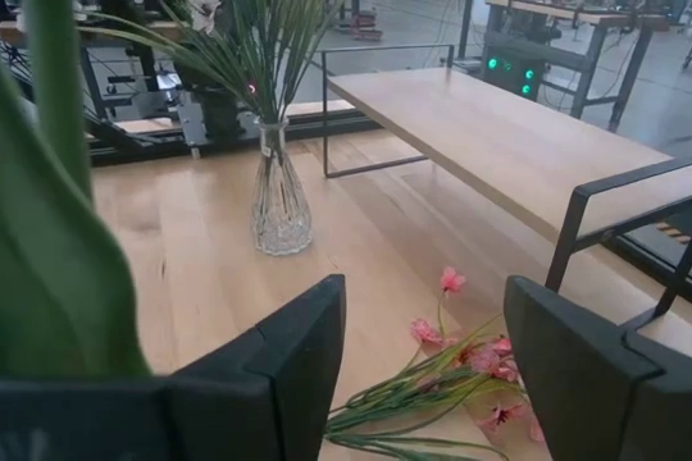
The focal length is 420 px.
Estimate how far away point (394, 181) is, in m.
0.636
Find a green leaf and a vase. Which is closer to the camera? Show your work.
Green leaf: at (81, 282), depth ≈ 7.8 cm
Vase: at (281, 213), depth ≈ 45.1 cm
Comparison: 7.8 < 45.1
Closer: green leaf
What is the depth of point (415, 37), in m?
4.412
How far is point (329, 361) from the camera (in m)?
0.089
